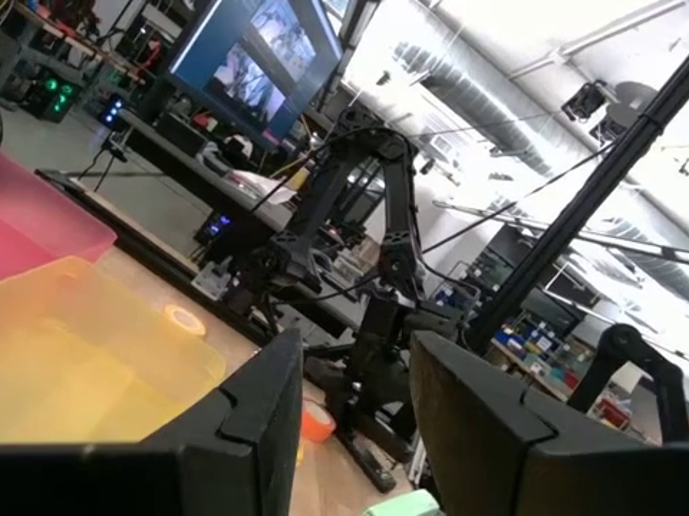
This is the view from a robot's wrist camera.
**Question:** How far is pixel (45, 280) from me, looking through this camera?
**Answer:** 38.8 cm.

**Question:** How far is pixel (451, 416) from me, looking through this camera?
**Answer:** 8.2 cm.

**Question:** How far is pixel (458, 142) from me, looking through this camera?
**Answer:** 501.3 cm.

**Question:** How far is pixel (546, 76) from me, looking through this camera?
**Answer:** 394.1 cm.

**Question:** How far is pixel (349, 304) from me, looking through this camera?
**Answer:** 125.1 cm.

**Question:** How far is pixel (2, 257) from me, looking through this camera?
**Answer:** 46.6 cm.

